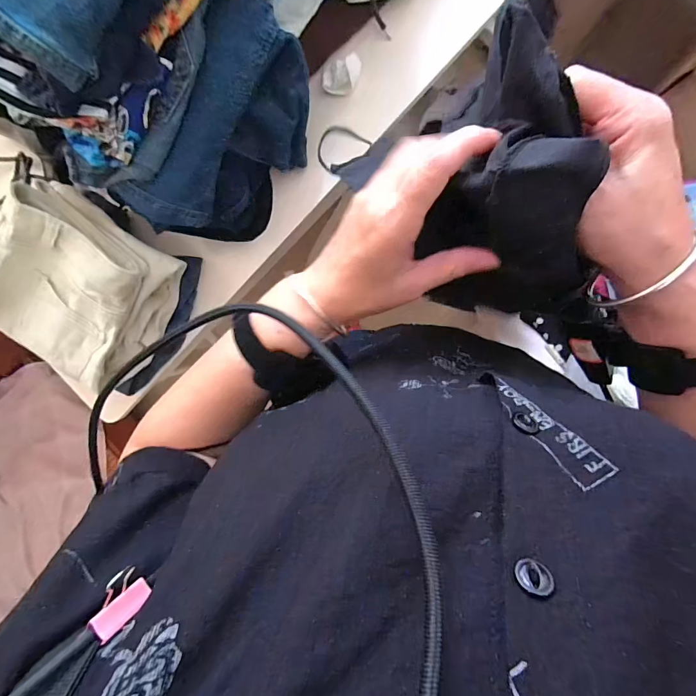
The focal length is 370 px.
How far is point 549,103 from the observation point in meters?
0.192

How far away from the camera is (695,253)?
0.194m

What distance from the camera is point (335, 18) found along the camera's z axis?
483 millimetres

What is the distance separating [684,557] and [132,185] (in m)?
0.516

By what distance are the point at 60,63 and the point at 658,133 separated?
39.9cm

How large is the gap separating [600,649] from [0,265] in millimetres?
618

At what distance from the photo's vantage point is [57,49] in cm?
26.9

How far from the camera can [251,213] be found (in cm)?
50.5

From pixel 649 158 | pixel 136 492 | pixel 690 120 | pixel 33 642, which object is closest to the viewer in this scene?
pixel 33 642

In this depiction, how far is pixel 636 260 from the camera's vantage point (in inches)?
7.69

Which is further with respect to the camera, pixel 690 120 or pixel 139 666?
pixel 690 120

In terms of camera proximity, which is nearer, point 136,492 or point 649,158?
point 649,158

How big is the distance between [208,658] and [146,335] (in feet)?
1.554

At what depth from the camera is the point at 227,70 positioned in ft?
1.268

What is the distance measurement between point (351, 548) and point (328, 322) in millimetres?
157

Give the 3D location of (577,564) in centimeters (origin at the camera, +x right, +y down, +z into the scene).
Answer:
(7.9, 7.5, 13.0)

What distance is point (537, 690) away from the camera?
10.4 centimetres

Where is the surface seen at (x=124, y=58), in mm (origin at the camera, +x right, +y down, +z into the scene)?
(-199, -257, 321)

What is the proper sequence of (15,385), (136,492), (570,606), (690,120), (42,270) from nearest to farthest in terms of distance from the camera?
(570,606)
(136,492)
(42,270)
(690,120)
(15,385)

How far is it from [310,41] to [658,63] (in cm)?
93.5

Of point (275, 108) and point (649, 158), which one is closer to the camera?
point (649, 158)

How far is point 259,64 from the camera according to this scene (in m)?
0.397

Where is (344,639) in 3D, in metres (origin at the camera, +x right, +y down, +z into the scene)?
(-0.001, 0.094, 0.120)
